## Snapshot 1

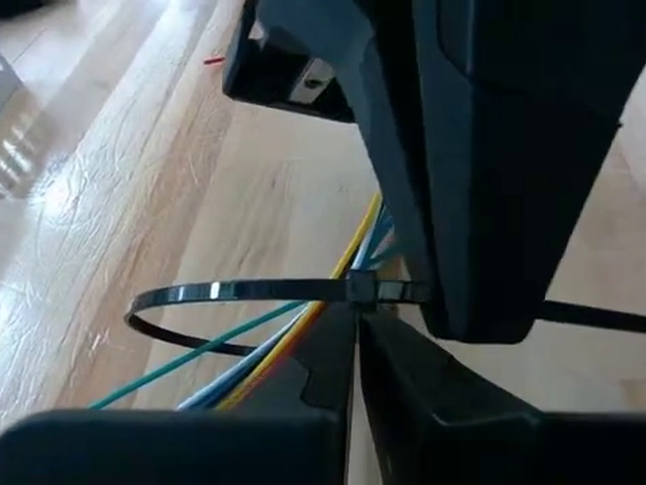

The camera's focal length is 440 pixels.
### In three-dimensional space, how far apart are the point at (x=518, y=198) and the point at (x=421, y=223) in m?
about 0.015 m

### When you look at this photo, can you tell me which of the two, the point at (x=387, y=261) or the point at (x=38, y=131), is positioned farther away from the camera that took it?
the point at (x=38, y=131)

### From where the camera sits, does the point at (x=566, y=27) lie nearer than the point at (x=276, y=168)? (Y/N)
Y

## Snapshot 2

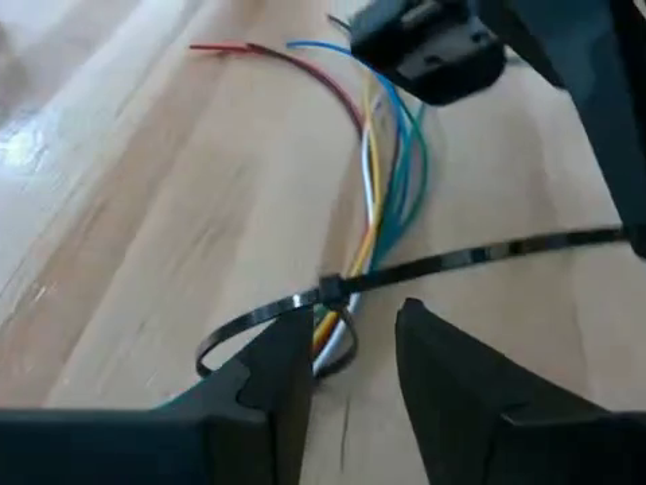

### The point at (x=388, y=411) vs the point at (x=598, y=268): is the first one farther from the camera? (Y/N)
N

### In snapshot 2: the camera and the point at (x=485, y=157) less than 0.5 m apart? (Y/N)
Y

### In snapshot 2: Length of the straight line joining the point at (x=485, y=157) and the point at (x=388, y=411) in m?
about 0.142 m

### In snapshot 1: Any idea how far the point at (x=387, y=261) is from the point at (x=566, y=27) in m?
about 0.114 m

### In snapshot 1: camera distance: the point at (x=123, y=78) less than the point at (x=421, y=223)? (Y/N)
N

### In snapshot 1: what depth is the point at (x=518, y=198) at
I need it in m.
about 0.063 m

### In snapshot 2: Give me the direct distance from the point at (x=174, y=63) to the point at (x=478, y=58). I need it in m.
about 0.181 m

